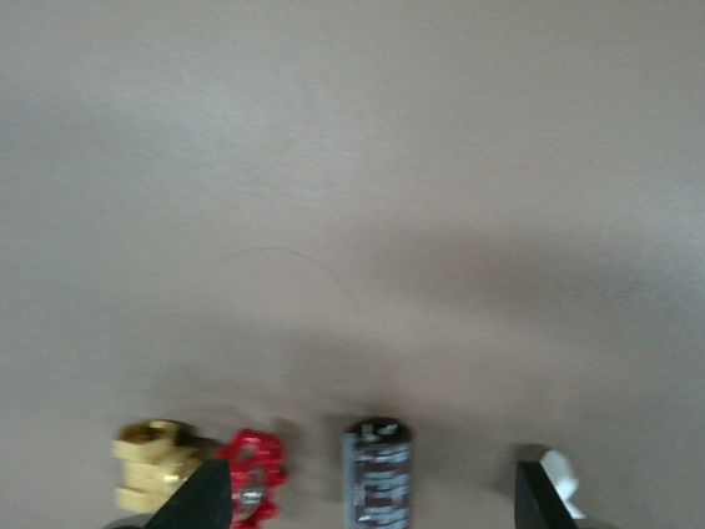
- If you covered the half of the photo that doesn't show the brass valve, which half would stay visible, right or left?
- left
- Which side should I shove the brass valve from, left or right, so it slides out of the frame across the more distant side edge?
- left
